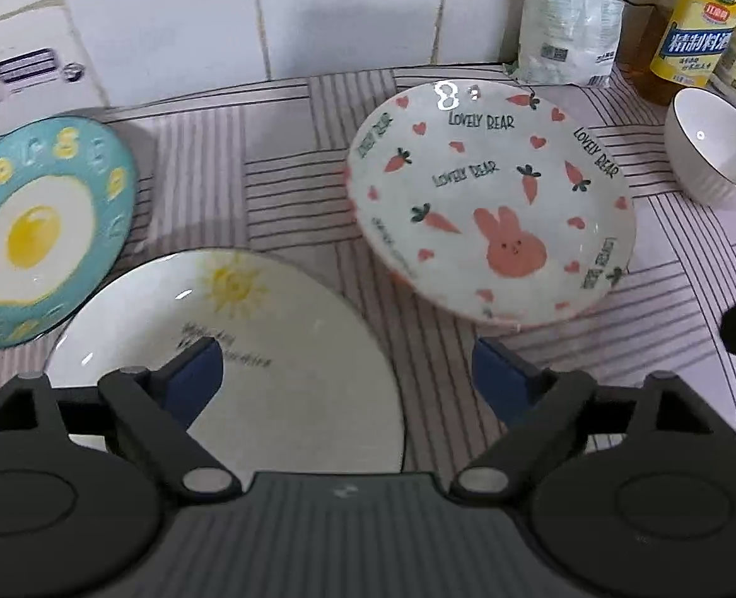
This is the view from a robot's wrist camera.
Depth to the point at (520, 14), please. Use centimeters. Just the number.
35.5
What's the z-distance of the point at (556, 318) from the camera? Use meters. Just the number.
0.251
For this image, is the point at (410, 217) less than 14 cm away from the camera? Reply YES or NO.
NO.
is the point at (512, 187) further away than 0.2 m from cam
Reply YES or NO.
YES.
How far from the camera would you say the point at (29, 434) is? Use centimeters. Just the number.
6.3
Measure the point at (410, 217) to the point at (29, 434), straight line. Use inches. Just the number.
10.6
